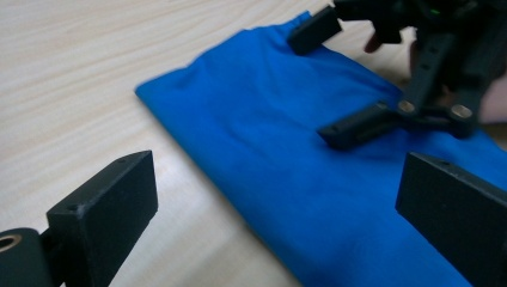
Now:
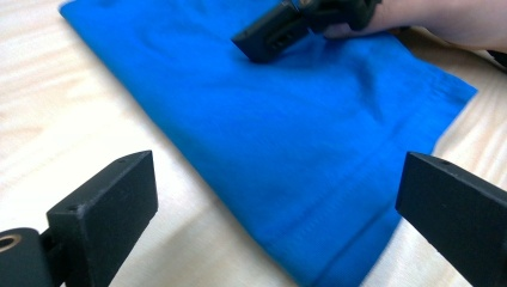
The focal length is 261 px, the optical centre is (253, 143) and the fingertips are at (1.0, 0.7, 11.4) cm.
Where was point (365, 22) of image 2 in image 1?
[468, 132]
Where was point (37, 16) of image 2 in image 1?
[111, 93]
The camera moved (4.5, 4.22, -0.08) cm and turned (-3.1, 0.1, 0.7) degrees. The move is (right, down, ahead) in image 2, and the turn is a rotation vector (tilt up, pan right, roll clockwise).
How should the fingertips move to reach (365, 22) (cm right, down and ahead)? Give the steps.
Match in image 1: (468, 132)
Lens distortion: small
With the camera's turn undone = (468, 132) rotated by (3.1, -0.1, -0.7) degrees = (468, 115)
Shift in x = 468 - 365 = 103 px
Pixels from centre = 468 - 253 = 215 px
Depth = (focal length · move right - pixels from centre · move ahead) / shift = (261 · 4.5 - 215 · (-0.08)) / 103 = (1174.5 - (-17.2)) / 103 = 1191.7 / 103 = 11.6 cm
Right of the camera = (x - centre x) · depth / focal length = (365 - 253) · 11.6 / 261 = 5.0 cm
Down from the camera = (y - centre y) · depth / focal length = (22 - 143) · 11.6 / 261 = -5.4 cm
From the fingertips = (right, down, depth) - fingertips = (5.0, -5.4, 11.6) - (1.0, 0.7, 11.4) = (4.0, -6.1, 0.2) cm
Between the fingers? no
